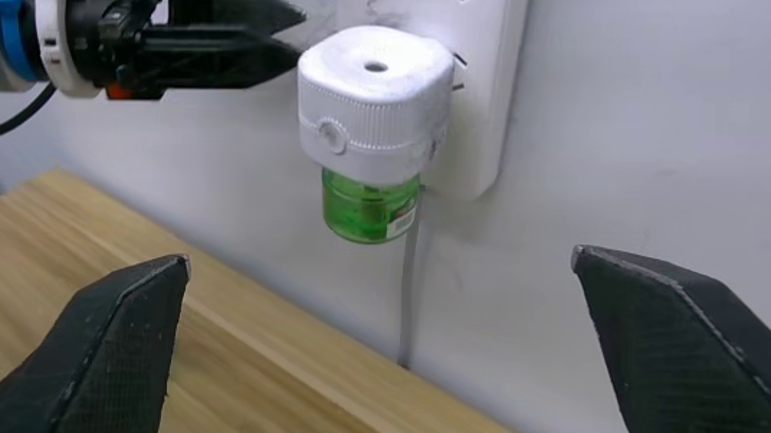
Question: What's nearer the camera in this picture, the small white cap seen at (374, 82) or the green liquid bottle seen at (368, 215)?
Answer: The small white cap

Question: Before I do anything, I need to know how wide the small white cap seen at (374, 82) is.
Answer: Approximately 5.9 centimeters

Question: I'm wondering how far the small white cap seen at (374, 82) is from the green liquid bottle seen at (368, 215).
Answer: Approximately 5.9 centimeters

